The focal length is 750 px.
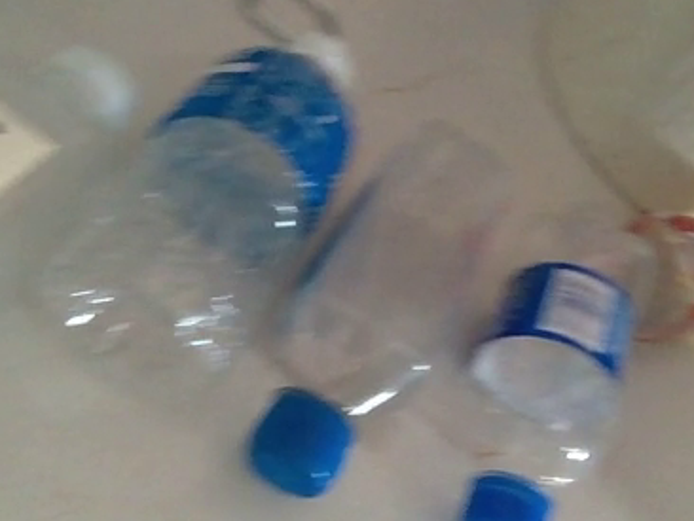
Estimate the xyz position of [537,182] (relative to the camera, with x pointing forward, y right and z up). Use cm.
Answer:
(40.9, 10.5, 4.2)

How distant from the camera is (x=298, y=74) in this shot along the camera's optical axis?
27.0 centimetres

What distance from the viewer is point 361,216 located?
0.272 meters

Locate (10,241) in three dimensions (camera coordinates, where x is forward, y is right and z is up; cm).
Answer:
(25.7, -11.3, 0.6)

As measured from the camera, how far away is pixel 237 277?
0.222 meters

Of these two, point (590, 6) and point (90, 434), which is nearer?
point (90, 434)

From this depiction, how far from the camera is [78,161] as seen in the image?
285mm

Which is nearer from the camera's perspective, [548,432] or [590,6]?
[548,432]

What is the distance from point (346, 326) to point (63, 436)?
94 millimetres

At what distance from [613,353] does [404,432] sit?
0.286 feet

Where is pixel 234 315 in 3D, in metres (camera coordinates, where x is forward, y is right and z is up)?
(0.219, -0.033, -0.016)

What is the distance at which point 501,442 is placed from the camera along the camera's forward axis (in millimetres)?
306

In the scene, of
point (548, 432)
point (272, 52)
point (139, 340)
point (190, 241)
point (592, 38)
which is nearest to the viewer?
point (190, 241)

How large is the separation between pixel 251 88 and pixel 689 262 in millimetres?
214

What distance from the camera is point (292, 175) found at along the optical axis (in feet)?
0.821

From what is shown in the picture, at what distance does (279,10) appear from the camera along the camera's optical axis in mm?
381

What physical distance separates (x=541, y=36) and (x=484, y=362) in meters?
0.272

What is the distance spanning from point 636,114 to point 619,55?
0.111 feet

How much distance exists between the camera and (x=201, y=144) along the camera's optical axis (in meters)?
0.243

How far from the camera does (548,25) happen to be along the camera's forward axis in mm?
484

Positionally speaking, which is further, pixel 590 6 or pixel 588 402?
pixel 590 6

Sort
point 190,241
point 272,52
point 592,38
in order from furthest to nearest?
point 592,38, point 272,52, point 190,241

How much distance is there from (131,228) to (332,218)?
0.119 meters
